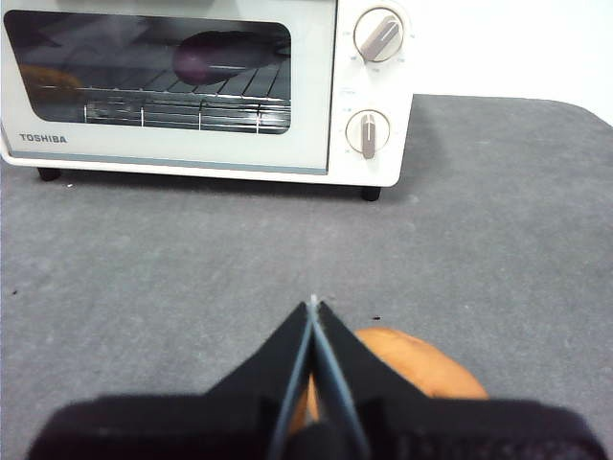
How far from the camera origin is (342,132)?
1.209 ft

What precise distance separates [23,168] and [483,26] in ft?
2.127

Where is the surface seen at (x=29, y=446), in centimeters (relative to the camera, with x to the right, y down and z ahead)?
(-14.0, 10.7, 21.0)

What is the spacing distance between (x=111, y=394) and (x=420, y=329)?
0.190 meters

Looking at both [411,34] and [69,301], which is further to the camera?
[411,34]

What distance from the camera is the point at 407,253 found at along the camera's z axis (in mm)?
357

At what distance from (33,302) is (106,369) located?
87 millimetres

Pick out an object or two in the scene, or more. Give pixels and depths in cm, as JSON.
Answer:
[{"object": "eggplant", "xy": [215, 57], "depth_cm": 34.2}, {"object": "oven", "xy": [316, 96], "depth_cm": 35.5}]

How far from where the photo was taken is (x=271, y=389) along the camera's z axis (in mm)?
81

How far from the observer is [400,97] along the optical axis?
347mm

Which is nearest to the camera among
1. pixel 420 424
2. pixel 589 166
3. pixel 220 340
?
pixel 420 424

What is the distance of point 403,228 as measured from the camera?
1.275ft

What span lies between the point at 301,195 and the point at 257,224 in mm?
66

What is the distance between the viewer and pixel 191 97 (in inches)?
14.24

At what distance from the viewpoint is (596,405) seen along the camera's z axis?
0.246m

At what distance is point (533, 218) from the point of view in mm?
410

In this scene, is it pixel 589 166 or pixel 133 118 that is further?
pixel 589 166

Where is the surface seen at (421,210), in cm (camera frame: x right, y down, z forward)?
(10.4, -1.8, 41.6)
